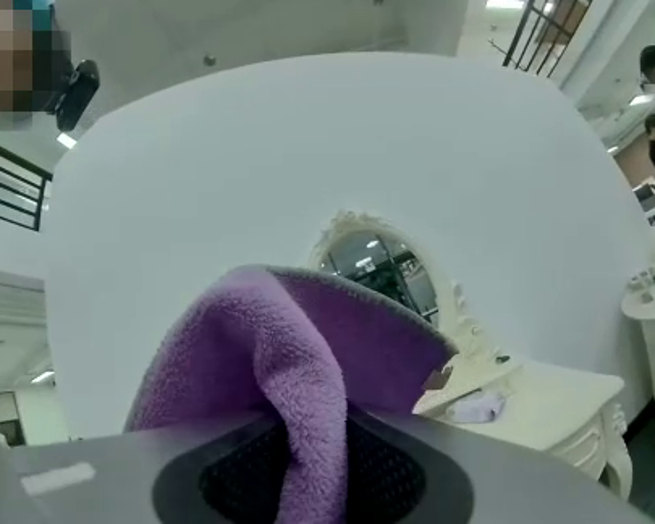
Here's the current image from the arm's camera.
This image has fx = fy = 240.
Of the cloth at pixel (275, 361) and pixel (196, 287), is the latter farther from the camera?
Yes.

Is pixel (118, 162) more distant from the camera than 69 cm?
Yes.

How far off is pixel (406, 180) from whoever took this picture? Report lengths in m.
1.02 m.

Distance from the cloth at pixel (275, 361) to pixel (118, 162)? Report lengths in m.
2.11 m.

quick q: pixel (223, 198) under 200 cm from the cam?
Yes.

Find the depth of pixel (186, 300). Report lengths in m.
1.02 m.

